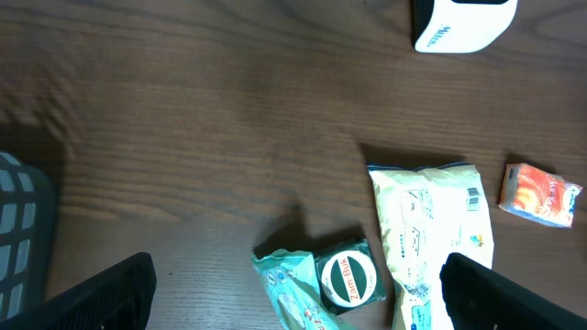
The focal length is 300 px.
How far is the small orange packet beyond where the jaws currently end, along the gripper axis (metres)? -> It's 0.198 metres.
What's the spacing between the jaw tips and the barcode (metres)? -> Approximately 0.267 metres.
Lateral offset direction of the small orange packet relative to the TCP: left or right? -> Right, I think.
